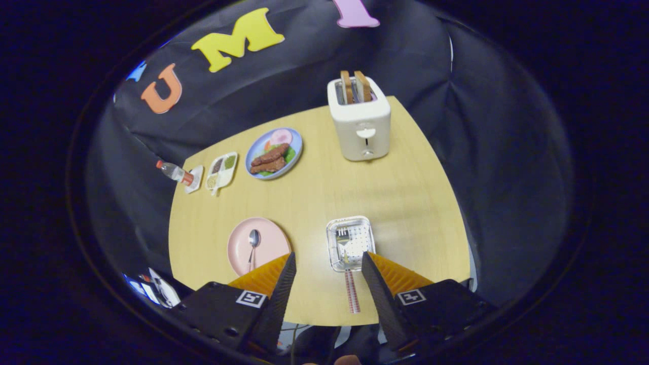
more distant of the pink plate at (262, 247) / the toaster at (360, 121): The pink plate.
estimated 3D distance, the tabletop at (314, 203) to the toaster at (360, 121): 24 centimeters.
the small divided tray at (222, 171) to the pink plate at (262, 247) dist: 35 centimeters.
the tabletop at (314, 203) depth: 40 centimeters.
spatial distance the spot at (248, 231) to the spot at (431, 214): 46 centimeters.
